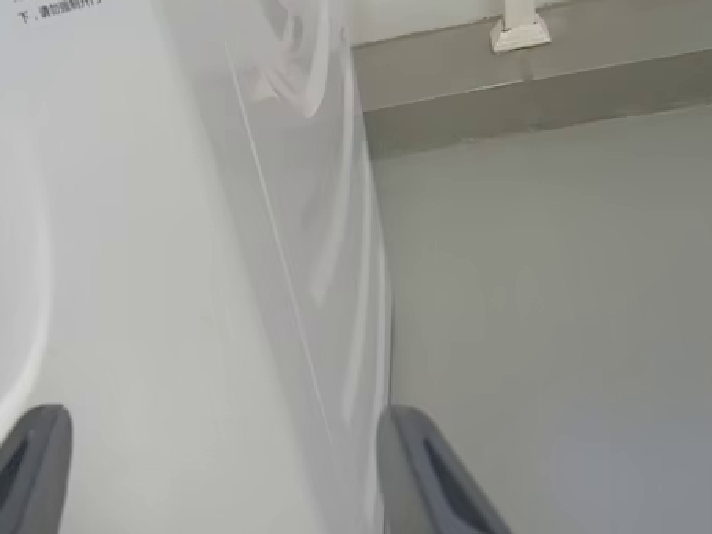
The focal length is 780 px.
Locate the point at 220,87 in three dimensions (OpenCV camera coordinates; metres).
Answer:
(-0.047, -0.062, 0.265)

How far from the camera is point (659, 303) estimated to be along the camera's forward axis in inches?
28.07

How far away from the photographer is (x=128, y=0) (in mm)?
220

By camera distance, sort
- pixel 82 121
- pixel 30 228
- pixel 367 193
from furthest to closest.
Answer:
pixel 367 193 → pixel 30 228 → pixel 82 121

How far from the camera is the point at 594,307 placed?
72.3cm

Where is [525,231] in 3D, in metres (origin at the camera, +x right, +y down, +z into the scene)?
(0.166, -0.034, 0.827)

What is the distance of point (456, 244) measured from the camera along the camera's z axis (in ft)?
2.743

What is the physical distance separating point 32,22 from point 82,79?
0.022m

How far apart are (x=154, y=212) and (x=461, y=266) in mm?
571

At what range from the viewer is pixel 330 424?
15.72 inches

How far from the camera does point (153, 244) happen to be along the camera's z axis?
10.63 inches

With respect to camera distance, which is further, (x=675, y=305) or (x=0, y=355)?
(x=675, y=305)

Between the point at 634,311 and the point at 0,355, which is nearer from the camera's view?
the point at 0,355

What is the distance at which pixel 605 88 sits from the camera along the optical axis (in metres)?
0.943

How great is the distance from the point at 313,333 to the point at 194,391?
0.085m

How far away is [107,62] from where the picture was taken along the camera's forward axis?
0.231m

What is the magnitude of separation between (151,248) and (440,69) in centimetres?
78.5

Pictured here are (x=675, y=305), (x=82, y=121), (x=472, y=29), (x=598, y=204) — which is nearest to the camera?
(x=82, y=121)

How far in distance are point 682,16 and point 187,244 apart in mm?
892

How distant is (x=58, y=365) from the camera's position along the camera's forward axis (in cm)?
31.0

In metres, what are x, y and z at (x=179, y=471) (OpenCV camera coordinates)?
(-0.080, 0.095, 0.344)

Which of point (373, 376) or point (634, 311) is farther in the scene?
point (634, 311)

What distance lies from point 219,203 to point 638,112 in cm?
79.7
